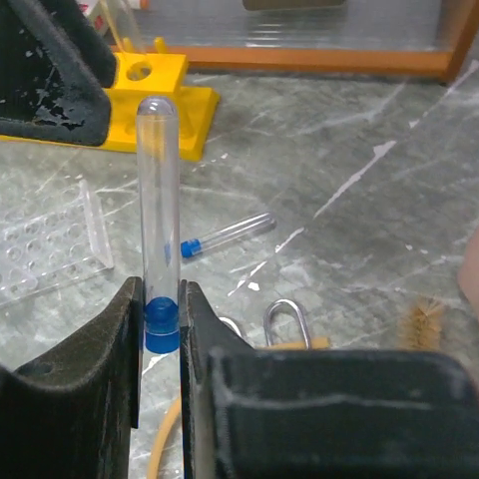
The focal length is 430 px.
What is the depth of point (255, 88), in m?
0.427
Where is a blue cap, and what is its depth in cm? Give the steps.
Pixel: (161, 309)
Edge pixels: (160, 296), (162, 352)
Apparent size = √((162 - 160)² + (352 - 296)²) = 56 px
Actual size ≈ 1.9 cm
Distance from the camera = focal length × actual size / apparent size = 430 × 1.9 / 56 = 14.6 cm
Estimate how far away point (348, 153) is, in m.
0.375
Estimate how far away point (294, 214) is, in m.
0.362
